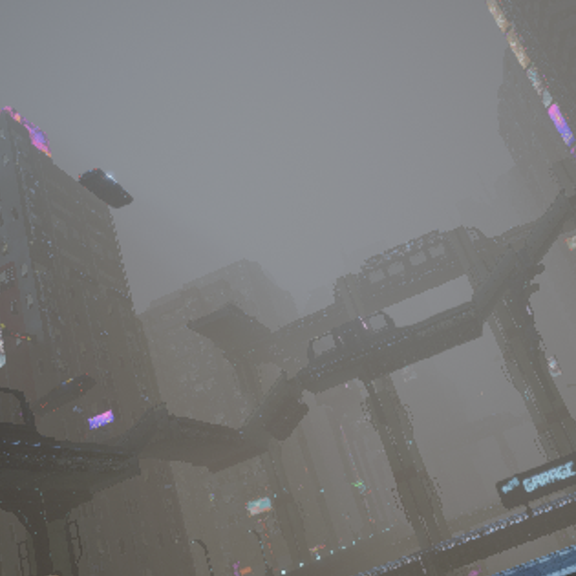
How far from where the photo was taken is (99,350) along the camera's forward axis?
191ft

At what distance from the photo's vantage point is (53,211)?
64900mm

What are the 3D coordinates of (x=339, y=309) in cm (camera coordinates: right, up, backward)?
(727, -308, -7582)

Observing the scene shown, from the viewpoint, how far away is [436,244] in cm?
7414

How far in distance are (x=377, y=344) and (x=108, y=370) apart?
84.2ft

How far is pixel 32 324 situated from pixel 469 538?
3945 centimetres

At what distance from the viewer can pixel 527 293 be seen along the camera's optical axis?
182ft

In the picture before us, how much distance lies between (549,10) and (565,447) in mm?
59385

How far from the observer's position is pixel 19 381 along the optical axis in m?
50.8

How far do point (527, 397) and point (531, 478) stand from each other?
24.7 m

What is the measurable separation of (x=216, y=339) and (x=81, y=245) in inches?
694

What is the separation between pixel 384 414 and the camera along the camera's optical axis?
57551 mm

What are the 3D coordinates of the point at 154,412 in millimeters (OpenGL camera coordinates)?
(-9256, -9216, -44034)

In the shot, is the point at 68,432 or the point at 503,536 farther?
the point at 68,432

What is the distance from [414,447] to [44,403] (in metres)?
39.6

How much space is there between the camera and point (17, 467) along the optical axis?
29.5 meters

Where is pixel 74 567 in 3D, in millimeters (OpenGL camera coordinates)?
(-11037, -15022, -32439)

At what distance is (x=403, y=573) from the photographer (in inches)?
1723

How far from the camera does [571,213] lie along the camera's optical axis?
5506cm
